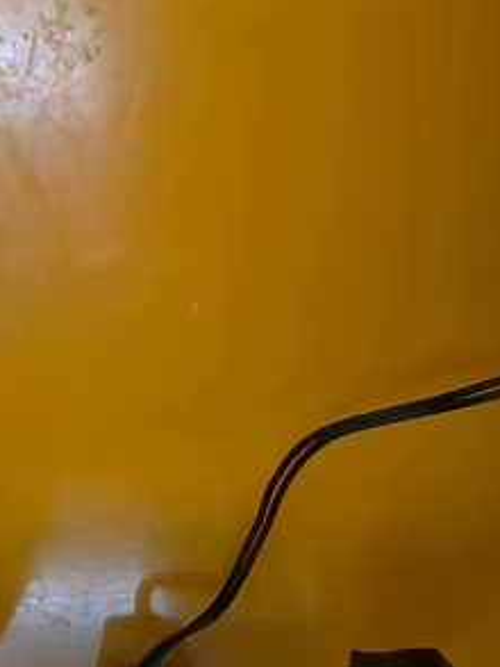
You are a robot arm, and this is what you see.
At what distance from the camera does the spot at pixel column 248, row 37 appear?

Looking through the camera, the spot at pixel column 248, row 37 is about 9.0 centimeters away.

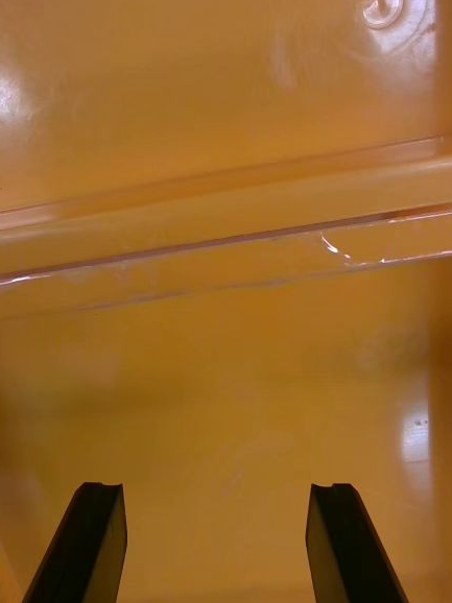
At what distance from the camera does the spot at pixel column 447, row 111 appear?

Looking through the camera, the spot at pixel column 447, row 111 is about 18.0 centimeters away.

